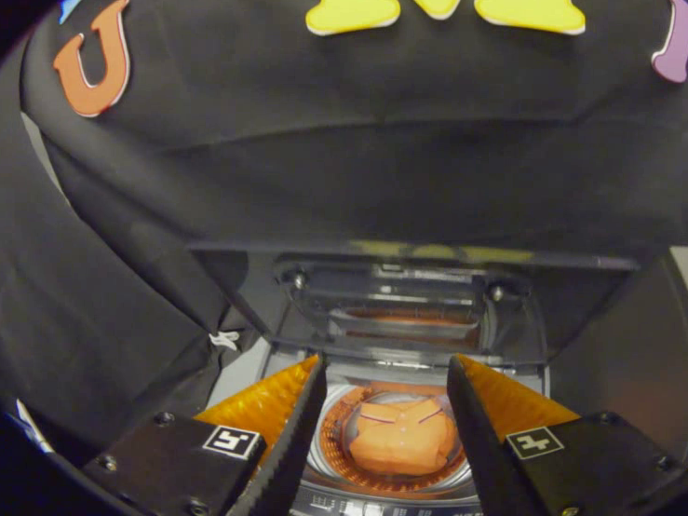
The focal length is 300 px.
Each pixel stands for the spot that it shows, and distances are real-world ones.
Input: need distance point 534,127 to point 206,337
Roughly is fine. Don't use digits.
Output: Fifty-three inches
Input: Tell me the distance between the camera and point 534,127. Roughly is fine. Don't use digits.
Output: Fourteen inches
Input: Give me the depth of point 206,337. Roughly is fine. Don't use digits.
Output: Forty-five inches
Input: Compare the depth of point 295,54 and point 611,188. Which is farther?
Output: Point 611,188
